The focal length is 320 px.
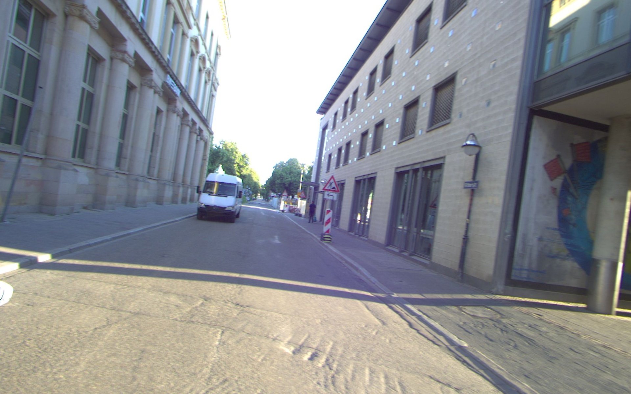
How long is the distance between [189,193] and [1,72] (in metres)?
19.6

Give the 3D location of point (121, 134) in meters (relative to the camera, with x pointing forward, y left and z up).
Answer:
(14.92, 9.00, 3.18)

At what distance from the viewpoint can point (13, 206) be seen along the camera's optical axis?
8269mm

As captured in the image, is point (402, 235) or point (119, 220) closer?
point (119, 220)

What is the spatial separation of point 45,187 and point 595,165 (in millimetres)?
14550

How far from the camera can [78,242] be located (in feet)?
23.2

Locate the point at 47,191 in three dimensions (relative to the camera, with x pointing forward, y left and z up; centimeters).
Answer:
(931, 773, 39)

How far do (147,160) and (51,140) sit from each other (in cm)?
692

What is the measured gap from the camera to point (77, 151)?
1141 centimetres

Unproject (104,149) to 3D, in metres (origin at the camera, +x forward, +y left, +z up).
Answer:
(12.38, 8.12, 2.06)

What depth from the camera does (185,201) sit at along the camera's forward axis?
26.0m

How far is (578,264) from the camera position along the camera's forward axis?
7.72 meters

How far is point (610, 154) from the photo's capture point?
23.8ft

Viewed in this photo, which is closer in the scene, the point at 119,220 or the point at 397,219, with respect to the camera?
the point at 119,220

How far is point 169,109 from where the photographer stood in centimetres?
1972

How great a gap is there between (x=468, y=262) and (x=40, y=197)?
39.0 feet

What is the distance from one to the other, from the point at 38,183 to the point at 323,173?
914 inches

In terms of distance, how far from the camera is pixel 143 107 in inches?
604

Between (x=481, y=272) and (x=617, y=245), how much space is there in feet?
8.92

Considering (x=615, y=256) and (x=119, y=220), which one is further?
(x=119, y=220)

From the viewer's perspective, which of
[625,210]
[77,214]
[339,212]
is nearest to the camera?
[625,210]

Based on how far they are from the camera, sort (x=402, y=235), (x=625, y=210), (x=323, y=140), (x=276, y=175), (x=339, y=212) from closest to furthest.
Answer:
(x=625, y=210) → (x=402, y=235) → (x=339, y=212) → (x=323, y=140) → (x=276, y=175)

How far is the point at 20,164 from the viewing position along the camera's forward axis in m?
7.14
